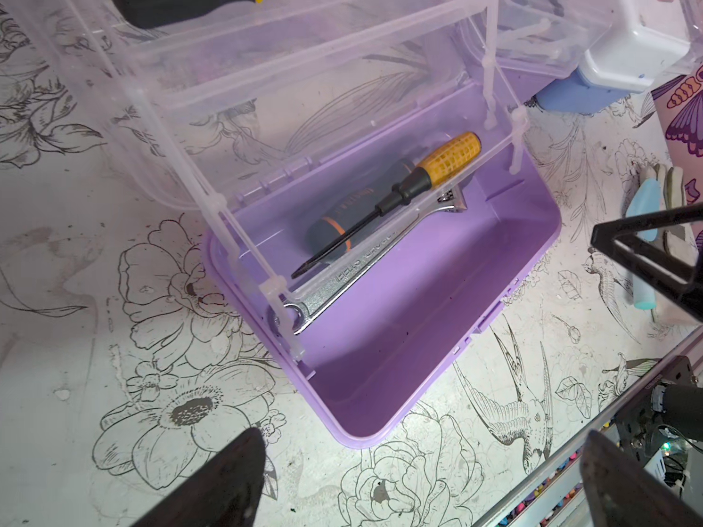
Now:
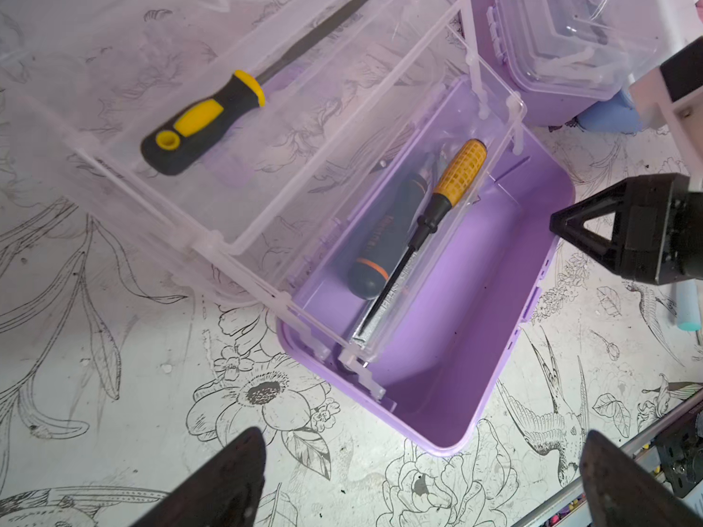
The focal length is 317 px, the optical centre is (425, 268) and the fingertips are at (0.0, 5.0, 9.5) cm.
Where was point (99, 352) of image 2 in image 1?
out of view
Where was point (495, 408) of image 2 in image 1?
[458, 402]
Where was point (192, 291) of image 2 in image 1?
[93, 299]
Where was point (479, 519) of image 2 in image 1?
[444, 518]
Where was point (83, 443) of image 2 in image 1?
out of view
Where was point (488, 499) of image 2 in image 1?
[453, 496]
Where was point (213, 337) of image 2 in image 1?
[123, 352]
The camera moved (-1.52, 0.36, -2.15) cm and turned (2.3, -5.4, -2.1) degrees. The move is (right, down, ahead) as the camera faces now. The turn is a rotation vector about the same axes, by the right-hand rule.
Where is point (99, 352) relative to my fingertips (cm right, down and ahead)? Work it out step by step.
Same point in image 1: out of view, so can't triangulate
Depth by eye ≈ 21.1 cm
Right of the camera ≈ -21.7 cm
Down from the camera ≈ 5.3 cm
From the fingertips = (right, down, depth) − fingertips = (-21.7, 5.3, 21.1) − (0.0, 5.0, 9.5) = (-21.7, 0.3, 11.6) cm
Would the fingertips close on that exact spot? no
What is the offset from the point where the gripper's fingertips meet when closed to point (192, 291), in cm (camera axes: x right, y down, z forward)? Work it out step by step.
Same point in image 1: (93, 299)
Lens distortion: small
With the camera's turn undone = (93, 299) rotated by (-2.3, 5.4, 2.1) degrees = (148, 298)
Parallax in x = 148 − 192 = -44 px
Pixels from centre = 148 − 425 = -277 px
Depth = (focal length × move right − pixels from centre × move ahead) ÷ parallax = (317 × (-1.52) − (-277) × (-2.15)) ÷ (-44) = (-481.84 − 595.55) ÷ (-44) = -1077.39 ÷ (-44) = 24.5 cm
Right of the camera = (x − centre x) × depth ÷ focal length = (192 − 425) × 24.5 ÷ 317 = -18.0 cm
Down from the camera = (y − centre y) × depth ÷ focal length = (291 − 268) × 24.5 ÷ 317 = 1.8 cm
From the fingertips = (right, down, depth) − fingertips = (-18.0, 1.8, 24.5) − (0.0, 5.0, 9.5) = (-18.0, -3.2, 15.0) cm
Would the fingertips close on that exact spot? no
